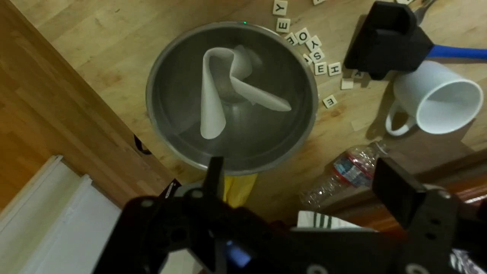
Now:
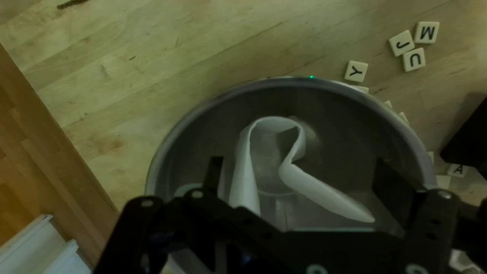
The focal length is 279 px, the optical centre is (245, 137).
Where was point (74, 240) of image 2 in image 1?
[86, 175]
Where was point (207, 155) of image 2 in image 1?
[182, 78]
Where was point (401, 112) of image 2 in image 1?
[315, 35]
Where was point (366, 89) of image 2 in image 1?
[289, 20]
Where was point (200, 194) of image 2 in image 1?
on the gripper
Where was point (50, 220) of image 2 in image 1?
[61, 160]
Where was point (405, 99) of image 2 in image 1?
[317, 25]
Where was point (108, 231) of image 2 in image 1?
[115, 164]
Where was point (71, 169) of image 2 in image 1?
[70, 112]
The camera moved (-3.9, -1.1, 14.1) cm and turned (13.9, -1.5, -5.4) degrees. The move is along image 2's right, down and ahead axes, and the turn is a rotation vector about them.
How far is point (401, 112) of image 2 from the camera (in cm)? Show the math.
Match in image 1: (315, 35)
Lens distortion: small
Corrected for the turn = (315, 35) rotated by (-13.9, 1.5, 5.4) degrees = (325, 113)
Disparity in x = 325 - 401 = -76 px
Pixels from centre = 325 - 245 = 80 px
Depth = (focal length · move right - pixels from centre · move ahead) / disparity = (279 · (-3.9) - 80 · 14.1) / (-76) = (-1088.1 - 1128) / (-76) = -2216.1 / (-76) = 29.2 cm
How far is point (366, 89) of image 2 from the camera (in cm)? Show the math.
Match in image 1: (289, 20)
Lens distortion: small
Corrected for the turn = (289, 20) rotated by (-13.9, 1.5, 5.4) degrees = (301, 98)
Disparity in x = 301 - 366 = -65 px
Pixels from centre = 301 - 245 = 56 px
Depth = (focal length · move right - pixels from centre · move ahead) / disparity = (279 · (-3.9) - 56 · 14.1) / (-65) = (-1088.1 - 789.6) / (-65) = -1877.7 / (-65) = 28.9 cm
